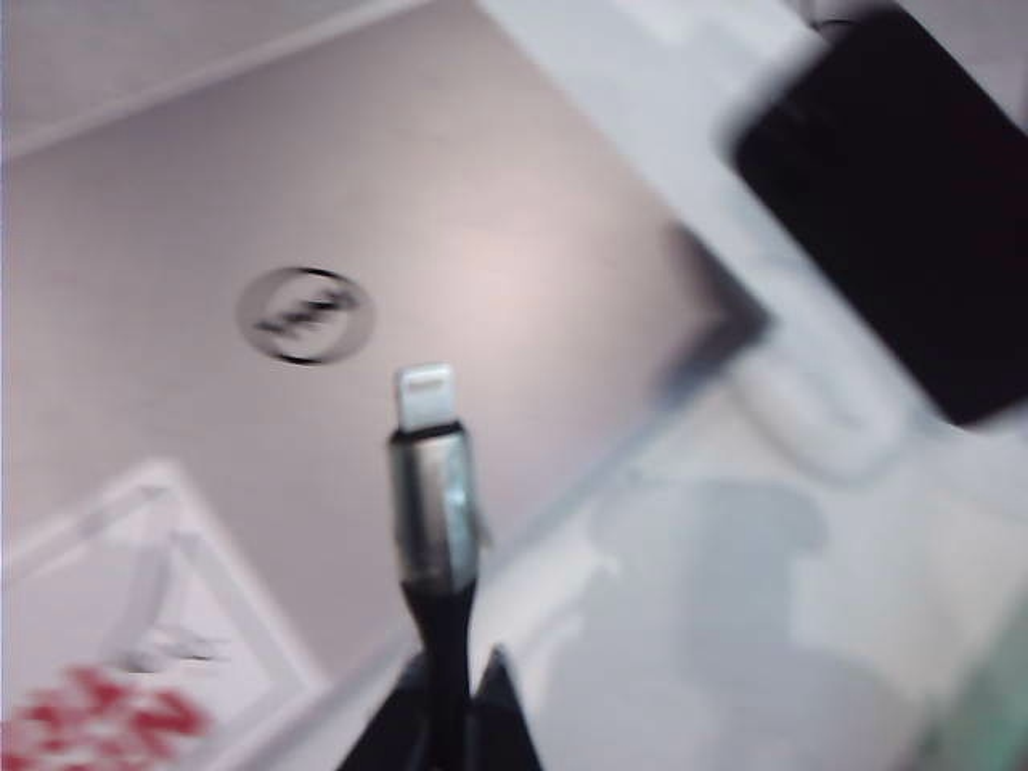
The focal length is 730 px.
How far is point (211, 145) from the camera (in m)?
0.285
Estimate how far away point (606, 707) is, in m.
0.249
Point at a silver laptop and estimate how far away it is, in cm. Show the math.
Position in the image: (387, 199)
Edge pixels: (40, 523), (573, 110)
Size in the image = √((573 - 40)² + (523 - 110)²) = 674 px
Physical size ≈ 26.7 cm
Distance = focal length × physical size / size in the image = 730 × 26.7 / 674 = 28.9 cm
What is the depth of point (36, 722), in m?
0.196
